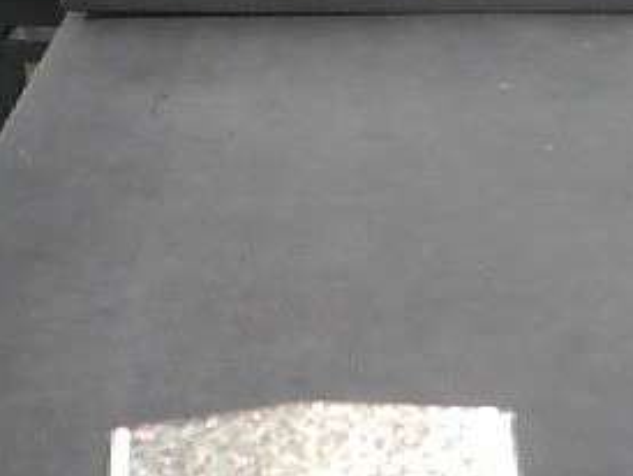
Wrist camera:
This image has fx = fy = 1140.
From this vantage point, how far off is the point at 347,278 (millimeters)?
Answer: The depth is 696 millimeters.
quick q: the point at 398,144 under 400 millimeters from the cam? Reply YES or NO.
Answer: NO
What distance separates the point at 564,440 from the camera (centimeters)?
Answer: Depth: 56.6 centimeters.
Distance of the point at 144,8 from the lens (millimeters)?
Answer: 1080 millimeters.
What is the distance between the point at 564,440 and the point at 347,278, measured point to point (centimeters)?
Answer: Close to 18.3 centimeters.
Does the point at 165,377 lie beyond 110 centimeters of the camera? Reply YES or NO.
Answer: NO
